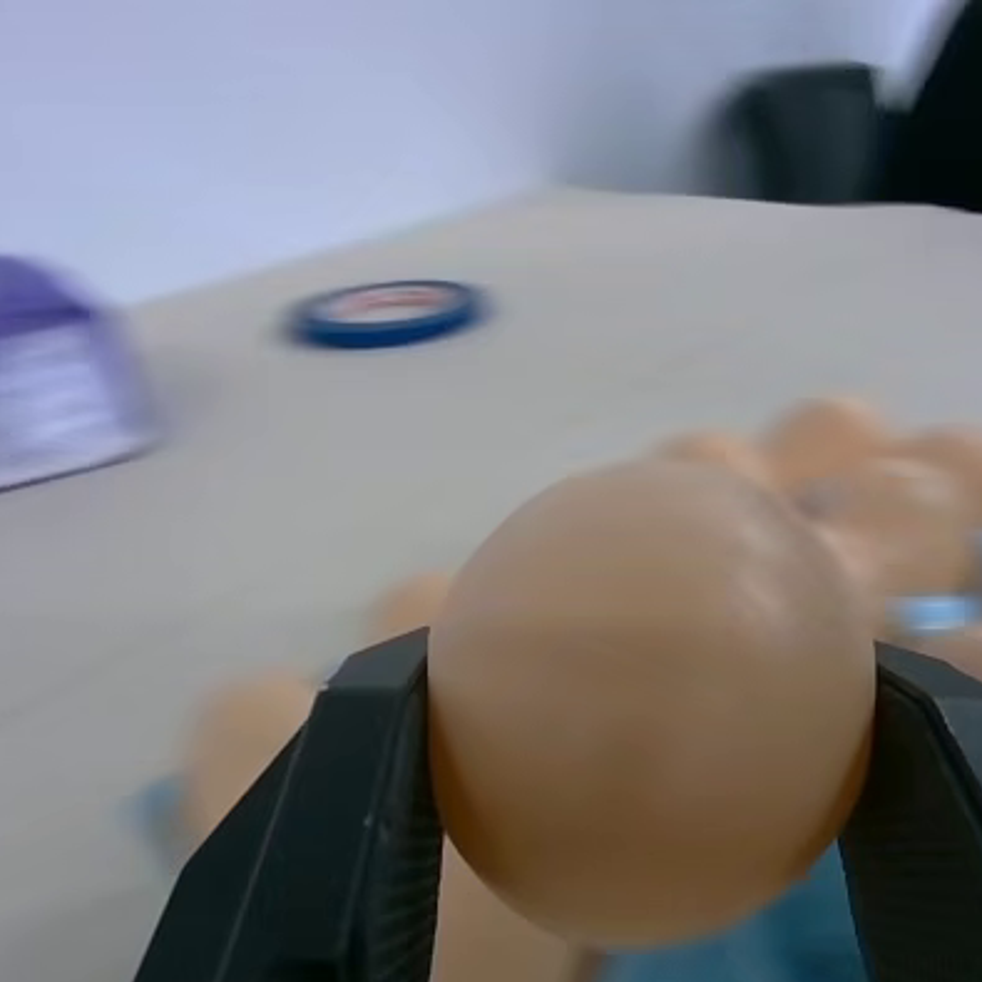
[INFO] the egg at column 652, row 660 aperture needed: 3.9 cm.
[INFO] depth of the egg at column 652, row 660: 8.1 cm.
